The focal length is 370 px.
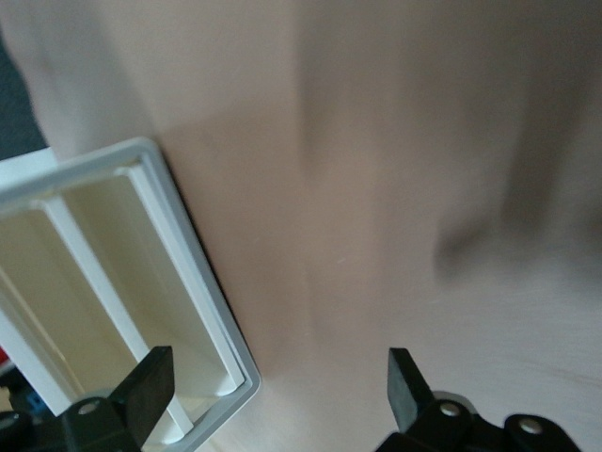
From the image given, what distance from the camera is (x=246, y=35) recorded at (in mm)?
180

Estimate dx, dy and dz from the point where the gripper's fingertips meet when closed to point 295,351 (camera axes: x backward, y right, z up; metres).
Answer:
(-0.145, 0.003, -0.041)

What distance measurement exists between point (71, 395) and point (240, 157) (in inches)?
8.94

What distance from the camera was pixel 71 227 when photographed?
9.63 inches

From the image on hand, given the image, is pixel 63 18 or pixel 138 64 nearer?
pixel 138 64

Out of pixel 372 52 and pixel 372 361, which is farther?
pixel 372 361

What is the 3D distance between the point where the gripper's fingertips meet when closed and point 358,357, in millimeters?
96

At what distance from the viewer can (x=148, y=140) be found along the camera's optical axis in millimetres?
310

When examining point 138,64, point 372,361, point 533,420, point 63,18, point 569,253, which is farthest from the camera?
point 63,18

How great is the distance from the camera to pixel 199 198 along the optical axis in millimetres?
302

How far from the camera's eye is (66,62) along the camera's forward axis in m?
0.382

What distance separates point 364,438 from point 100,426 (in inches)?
9.89

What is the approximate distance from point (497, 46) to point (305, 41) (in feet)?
0.261

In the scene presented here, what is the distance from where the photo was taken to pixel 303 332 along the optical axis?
28.3 centimetres

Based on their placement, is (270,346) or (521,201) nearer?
(521,201)

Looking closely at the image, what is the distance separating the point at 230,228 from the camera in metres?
0.288

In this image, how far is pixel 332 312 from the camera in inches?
9.48

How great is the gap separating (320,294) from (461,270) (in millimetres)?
106

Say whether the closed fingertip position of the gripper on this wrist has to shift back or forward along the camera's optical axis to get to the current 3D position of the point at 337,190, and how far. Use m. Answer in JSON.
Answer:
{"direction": "forward", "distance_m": 0.022}

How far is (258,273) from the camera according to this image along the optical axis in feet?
0.953

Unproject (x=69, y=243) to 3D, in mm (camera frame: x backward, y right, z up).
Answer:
(-245, -159, -9)

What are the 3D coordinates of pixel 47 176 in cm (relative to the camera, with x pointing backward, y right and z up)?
(-25.8, -18.3, 3.8)

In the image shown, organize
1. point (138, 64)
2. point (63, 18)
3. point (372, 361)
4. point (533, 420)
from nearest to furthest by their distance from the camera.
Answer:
point (533, 420) < point (372, 361) < point (138, 64) < point (63, 18)

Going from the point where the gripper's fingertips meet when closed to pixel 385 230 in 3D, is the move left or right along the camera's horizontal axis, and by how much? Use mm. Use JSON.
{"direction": "right", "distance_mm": 50}

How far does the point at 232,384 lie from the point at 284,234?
0.773 feet

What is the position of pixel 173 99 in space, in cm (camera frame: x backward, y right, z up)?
(-25.7, -9.2, 9.3)

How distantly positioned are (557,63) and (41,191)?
300 mm
